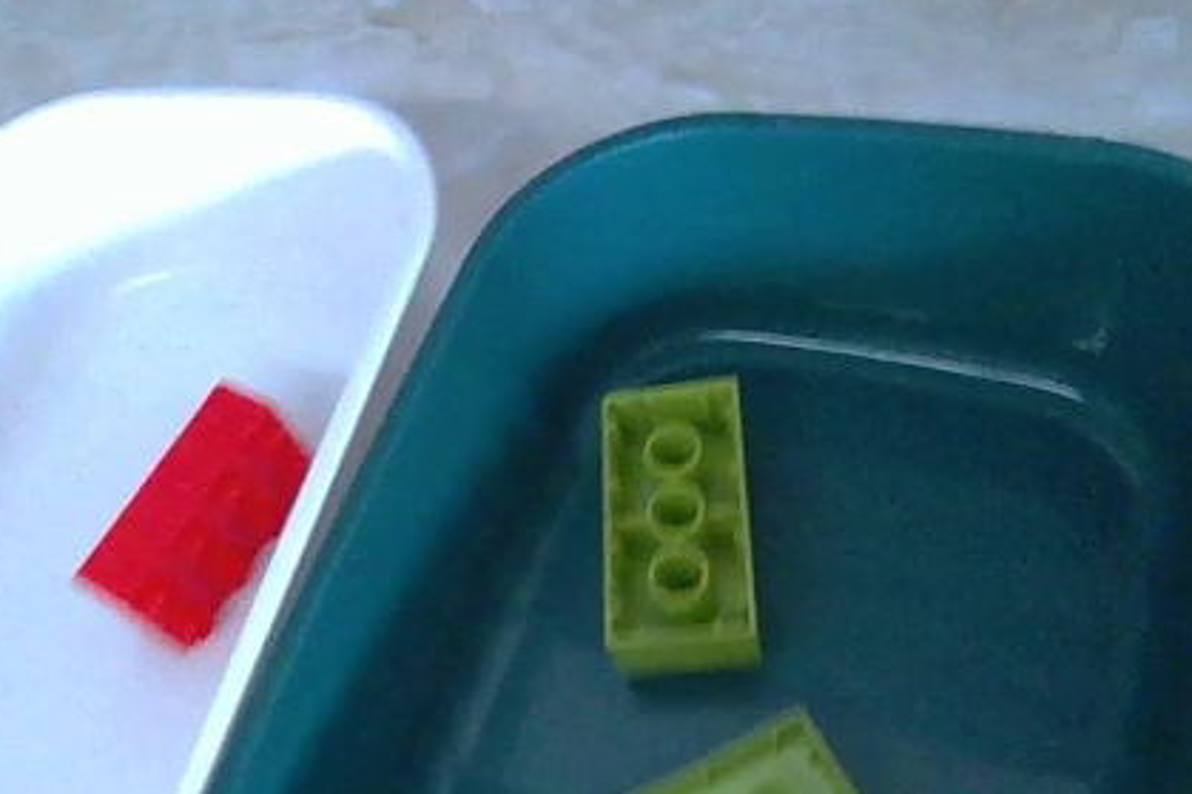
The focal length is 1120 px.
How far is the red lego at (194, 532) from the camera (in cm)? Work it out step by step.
Physical size ~ 6.0 cm
Edges: (136, 613), (277, 419)
Size in pixels = sqrt((277 - 136)**2 + (613 - 419)**2) = 240 px
Distance from the camera = focal length * physical size / size in pixels = 1120 * 6.0 / 240 = 28.0 cm
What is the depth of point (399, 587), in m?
0.240
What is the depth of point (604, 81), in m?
0.350
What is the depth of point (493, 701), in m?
0.264
